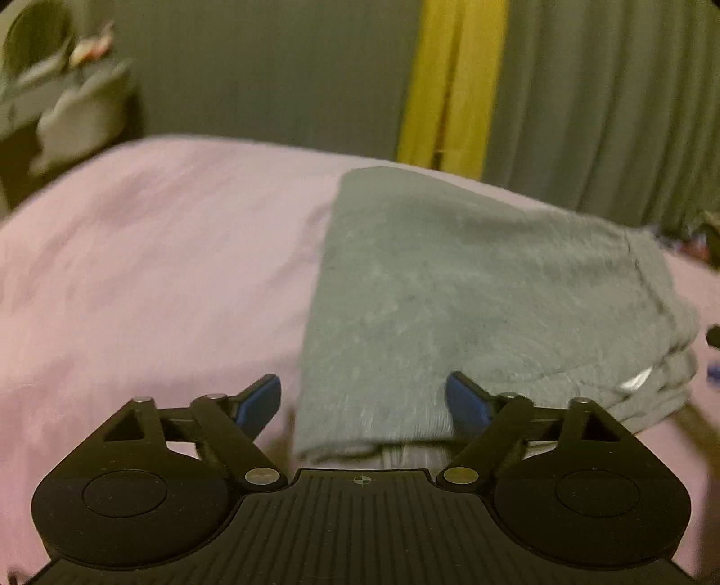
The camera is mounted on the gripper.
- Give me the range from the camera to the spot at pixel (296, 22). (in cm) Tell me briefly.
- Somewhere near 86.3 centimeters.
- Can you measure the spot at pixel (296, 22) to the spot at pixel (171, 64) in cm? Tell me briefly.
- About 59.8 centimeters.
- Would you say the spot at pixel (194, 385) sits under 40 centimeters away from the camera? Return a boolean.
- true
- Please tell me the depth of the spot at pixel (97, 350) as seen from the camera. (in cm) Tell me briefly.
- Close to 20.8 centimeters.
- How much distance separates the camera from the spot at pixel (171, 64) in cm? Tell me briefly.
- Maybe 98.7 centimeters.
